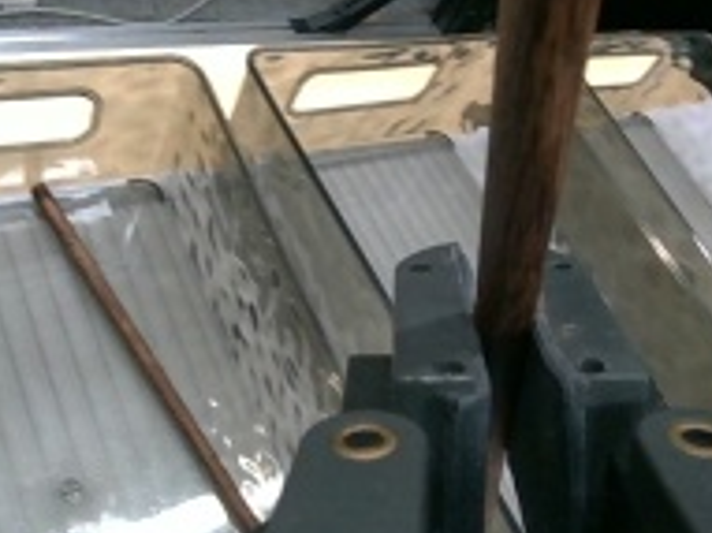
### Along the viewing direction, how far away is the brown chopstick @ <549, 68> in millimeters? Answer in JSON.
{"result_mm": 65}

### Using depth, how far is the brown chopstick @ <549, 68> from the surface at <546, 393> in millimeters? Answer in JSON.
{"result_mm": 34}

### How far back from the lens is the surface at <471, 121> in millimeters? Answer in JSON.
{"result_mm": 461}

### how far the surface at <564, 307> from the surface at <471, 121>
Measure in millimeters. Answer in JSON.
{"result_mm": 383}

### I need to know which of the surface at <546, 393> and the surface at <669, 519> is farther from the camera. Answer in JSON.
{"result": "surface at <546, 393>"}

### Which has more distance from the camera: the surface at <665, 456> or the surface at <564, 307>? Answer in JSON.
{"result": "surface at <564, 307>"}

